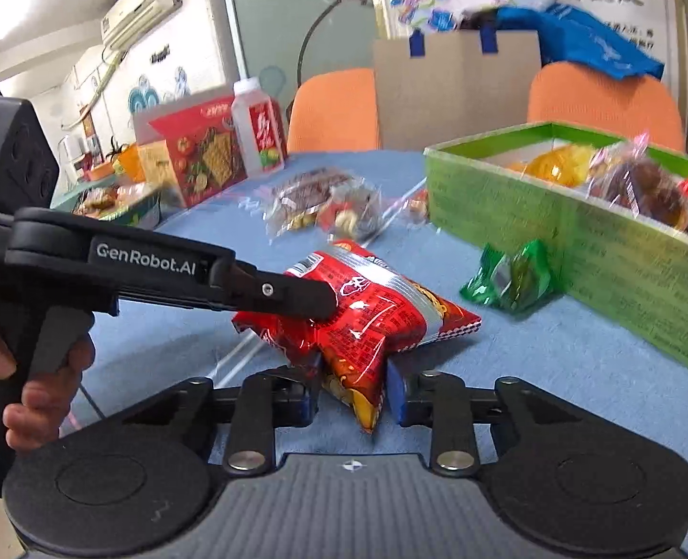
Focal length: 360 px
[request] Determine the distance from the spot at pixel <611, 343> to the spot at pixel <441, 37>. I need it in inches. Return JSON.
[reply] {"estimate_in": 30.6}
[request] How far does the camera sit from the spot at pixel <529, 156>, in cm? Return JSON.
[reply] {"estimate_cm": 33.0}
